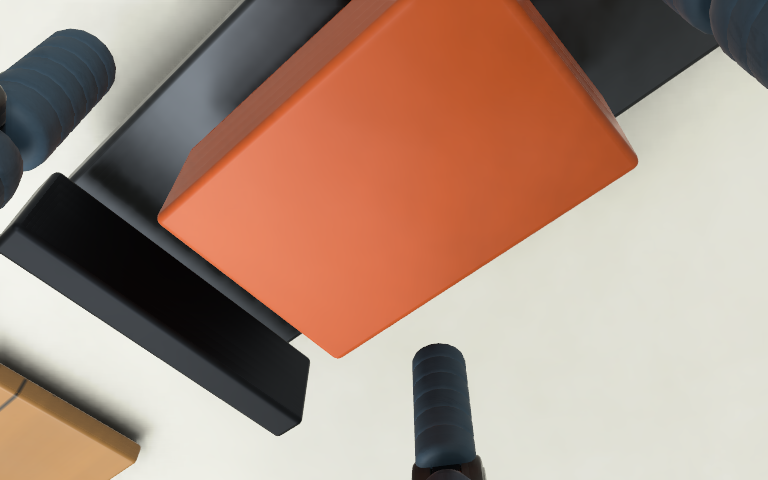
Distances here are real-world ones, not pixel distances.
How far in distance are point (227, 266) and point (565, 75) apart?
8.6cm

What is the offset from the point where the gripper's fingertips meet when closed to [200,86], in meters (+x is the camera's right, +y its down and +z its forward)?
(-0.051, -0.020, 0.020)

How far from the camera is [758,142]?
22.6 centimetres

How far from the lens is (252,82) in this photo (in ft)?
0.605

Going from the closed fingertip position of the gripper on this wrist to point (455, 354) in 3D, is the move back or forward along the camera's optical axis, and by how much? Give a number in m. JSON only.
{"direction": "forward", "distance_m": 0.033}

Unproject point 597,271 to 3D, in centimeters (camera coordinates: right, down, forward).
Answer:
(8.0, 1.2, 25.8)

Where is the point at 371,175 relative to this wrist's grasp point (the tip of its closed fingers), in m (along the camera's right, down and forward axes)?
(-0.004, 0.008, -0.019)

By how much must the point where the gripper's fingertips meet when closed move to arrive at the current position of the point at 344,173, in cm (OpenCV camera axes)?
(-1.0, 0.7, -2.0)

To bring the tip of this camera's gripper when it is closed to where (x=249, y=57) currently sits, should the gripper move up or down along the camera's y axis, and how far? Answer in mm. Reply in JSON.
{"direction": "up", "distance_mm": 26}

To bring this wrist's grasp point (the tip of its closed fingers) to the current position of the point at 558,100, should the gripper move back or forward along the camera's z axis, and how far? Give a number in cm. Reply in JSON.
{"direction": "back", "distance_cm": 3.0}

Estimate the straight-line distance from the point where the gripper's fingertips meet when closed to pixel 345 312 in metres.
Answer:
0.041

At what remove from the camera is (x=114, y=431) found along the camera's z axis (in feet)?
1.011

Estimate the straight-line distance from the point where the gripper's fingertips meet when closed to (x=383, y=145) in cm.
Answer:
2.4

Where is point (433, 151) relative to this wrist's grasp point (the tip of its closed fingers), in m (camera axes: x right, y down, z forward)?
(0.009, 0.003, -0.023)

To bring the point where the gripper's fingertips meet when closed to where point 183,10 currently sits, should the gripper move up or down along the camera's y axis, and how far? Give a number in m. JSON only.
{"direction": "up", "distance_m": 0.046}

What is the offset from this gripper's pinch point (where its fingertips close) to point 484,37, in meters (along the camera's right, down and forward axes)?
(0.018, -0.016, -0.037)

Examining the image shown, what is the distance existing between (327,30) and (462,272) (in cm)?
6.3

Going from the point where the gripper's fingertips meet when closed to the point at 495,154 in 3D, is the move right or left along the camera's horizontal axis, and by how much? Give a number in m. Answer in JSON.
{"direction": "right", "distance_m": 0.022}

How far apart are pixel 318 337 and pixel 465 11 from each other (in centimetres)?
8.9

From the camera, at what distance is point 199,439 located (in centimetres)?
32.1
